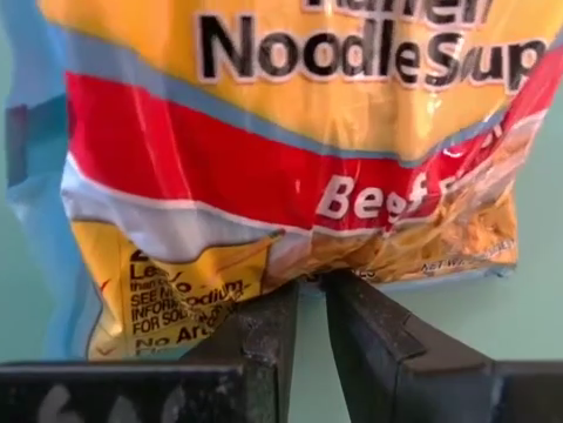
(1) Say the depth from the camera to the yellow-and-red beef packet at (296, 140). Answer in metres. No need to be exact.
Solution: 0.08 metres or so.
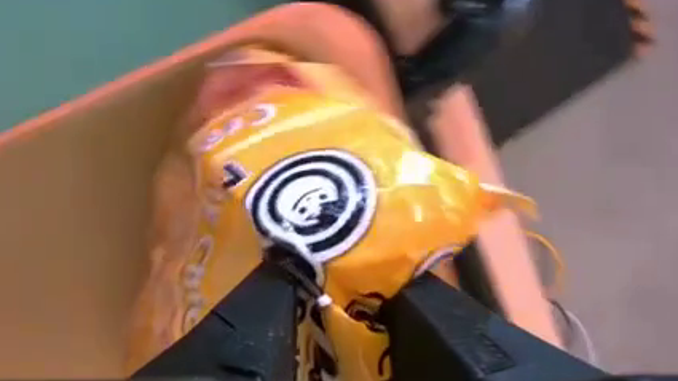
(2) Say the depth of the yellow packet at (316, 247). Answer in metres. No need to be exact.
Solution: 0.09 metres or so.
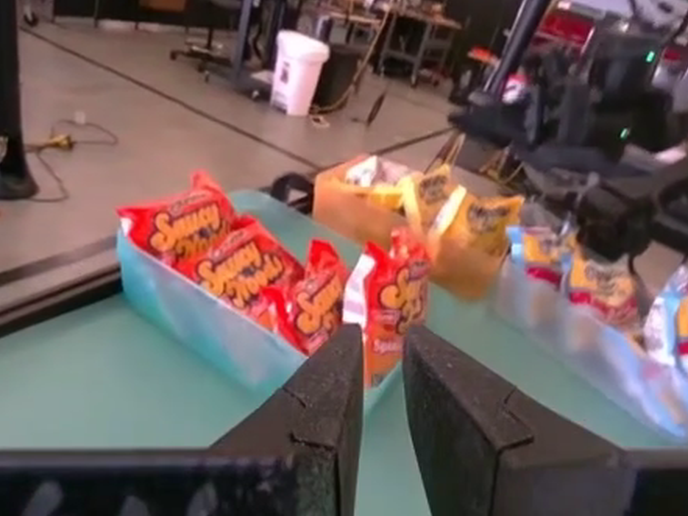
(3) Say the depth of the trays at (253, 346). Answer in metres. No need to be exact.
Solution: 0.37 metres or so.
